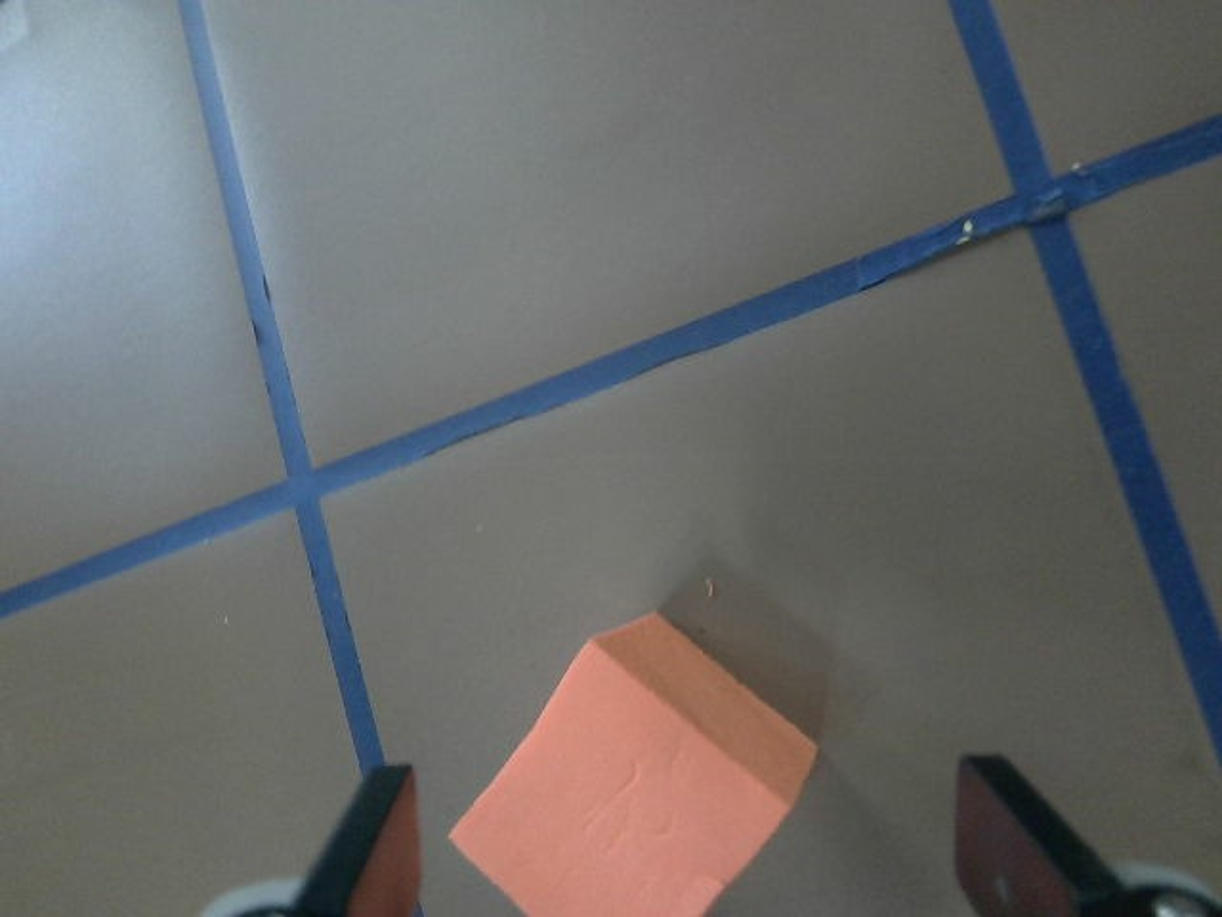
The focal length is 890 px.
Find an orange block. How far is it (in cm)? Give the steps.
Pixel: (655, 774)
Opposite edges: (539, 719), (732, 879)
Size in pixels = √((732 − 539)² + (879 − 719)²) = 251 px
Physical size ≈ 5.6 cm
Depth = focal length × physical size ÷ size in pixels = 890 × 5.6 ÷ 251 = 19.9 cm
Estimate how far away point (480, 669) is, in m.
0.281
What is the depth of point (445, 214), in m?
0.294
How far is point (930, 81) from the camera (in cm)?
24.9
